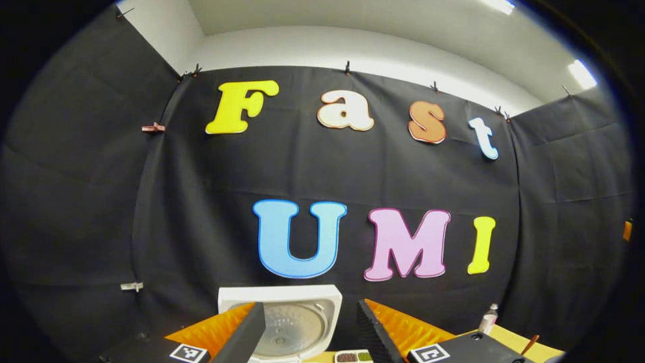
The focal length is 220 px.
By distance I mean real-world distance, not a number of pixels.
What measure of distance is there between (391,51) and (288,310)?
162.2 cm

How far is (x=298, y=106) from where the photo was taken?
34.87 inches

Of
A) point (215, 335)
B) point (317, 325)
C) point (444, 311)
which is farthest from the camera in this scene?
point (444, 311)

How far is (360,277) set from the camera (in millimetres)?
673

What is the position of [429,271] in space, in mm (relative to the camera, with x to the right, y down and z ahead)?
(398, 354, 640)

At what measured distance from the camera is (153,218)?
0.635 meters

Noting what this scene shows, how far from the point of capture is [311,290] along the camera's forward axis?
32.0 cm

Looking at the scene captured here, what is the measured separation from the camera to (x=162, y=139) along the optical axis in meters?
0.750

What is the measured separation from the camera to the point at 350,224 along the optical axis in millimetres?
737

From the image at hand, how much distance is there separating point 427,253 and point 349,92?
0.847 metres

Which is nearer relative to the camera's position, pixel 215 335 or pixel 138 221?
pixel 215 335

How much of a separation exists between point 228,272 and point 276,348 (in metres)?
0.421

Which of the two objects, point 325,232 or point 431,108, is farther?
point 431,108

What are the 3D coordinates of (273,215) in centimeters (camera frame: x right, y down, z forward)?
(-17.0, 13.3, 72.5)

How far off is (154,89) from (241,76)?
44.6cm

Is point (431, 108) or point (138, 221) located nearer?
point (138, 221)

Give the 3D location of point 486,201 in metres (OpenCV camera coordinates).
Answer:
(0.704, 0.067, 0.715)

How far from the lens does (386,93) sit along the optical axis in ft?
3.105

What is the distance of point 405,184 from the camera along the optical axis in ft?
2.565

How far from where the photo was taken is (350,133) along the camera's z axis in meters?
0.866

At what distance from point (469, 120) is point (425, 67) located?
0.569 m

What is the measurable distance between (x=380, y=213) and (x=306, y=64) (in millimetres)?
928

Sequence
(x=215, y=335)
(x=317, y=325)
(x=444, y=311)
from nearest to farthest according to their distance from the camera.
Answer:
(x=215, y=335) < (x=317, y=325) < (x=444, y=311)
